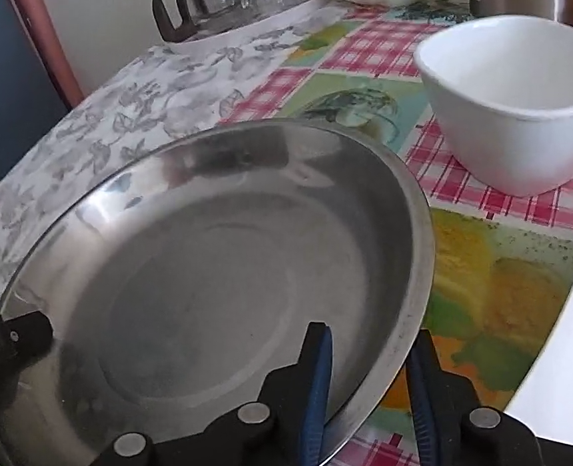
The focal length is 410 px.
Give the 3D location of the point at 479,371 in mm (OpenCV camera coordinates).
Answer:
(74, 55, 141)

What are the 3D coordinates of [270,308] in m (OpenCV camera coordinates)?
(-0.008, 0.034, 0.185)

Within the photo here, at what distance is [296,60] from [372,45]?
74 millimetres

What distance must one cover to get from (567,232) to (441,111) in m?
0.088

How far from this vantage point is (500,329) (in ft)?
0.488

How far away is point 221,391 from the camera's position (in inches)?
6.53

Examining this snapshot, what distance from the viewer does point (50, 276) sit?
0.222 metres

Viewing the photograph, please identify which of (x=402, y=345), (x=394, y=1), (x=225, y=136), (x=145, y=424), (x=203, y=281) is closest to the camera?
(x=402, y=345)

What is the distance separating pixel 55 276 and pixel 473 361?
233 mm

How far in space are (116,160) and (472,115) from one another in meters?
0.311

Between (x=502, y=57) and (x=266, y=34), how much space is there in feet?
1.056

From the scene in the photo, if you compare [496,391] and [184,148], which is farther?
[184,148]

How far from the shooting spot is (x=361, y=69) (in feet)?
1.063

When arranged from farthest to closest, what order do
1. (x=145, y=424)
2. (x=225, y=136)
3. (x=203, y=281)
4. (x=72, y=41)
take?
(x=72, y=41)
(x=225, y=136)
(x=203, y=281)
(x=145, y=424)

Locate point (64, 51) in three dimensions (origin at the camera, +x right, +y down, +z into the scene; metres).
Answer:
(-0.850, -0.646, 1.242)

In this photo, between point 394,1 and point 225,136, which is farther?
point 394,1

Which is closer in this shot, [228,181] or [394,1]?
[228,181]

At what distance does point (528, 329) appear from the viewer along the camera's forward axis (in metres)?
0.144

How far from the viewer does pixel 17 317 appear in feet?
0.643

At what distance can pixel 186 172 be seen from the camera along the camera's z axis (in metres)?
0.251

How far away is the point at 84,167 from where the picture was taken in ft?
1.226

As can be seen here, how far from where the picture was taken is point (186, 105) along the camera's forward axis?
0.382 m

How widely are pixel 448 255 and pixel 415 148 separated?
0.277 ft
